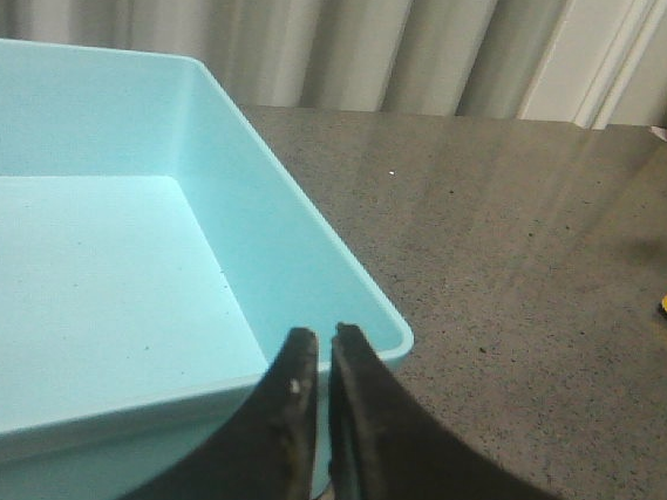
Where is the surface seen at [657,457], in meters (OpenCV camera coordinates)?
(0.195, 0.125, 0.359)

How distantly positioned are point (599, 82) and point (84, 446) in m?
0.88

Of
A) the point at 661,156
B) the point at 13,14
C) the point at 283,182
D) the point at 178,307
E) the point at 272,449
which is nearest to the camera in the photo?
the point at 272,449

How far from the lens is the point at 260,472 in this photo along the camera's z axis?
6.3 cm

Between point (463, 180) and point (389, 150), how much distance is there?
0.292 feet

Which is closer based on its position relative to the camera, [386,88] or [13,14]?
[13,14]

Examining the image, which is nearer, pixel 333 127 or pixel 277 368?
pixel 277 368

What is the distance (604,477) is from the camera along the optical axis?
33.4 cm

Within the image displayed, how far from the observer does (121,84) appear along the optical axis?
0.40 m

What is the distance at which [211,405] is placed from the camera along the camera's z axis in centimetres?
18.4

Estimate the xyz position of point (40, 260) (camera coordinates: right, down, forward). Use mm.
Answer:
(-177, 6, 349)

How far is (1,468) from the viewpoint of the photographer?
0.16 metres

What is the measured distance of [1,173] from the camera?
0.40 metres

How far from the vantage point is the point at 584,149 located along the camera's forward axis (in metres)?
0.84

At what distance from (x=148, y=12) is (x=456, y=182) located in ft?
1.18

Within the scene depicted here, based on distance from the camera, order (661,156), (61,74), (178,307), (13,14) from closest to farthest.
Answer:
(178,307), (61,74), (13,14), (661,156)

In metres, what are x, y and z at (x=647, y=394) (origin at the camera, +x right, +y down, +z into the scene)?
(0.216, 0.099, 0.408)

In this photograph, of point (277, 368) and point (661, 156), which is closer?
point (277, 368)

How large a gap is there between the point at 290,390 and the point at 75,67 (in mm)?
367

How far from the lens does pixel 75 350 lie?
30.2 cm

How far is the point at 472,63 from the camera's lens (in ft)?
2.49

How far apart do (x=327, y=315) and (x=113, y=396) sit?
0.373ft

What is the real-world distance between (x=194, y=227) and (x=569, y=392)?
0.28 metres
